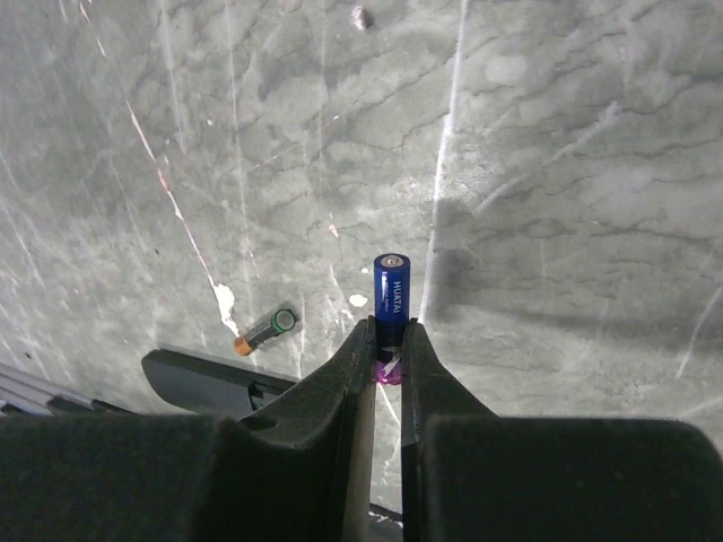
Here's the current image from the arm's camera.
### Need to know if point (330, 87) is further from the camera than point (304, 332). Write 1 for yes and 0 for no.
0

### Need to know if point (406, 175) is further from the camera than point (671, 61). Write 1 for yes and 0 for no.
1

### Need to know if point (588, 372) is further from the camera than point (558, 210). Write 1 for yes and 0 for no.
1

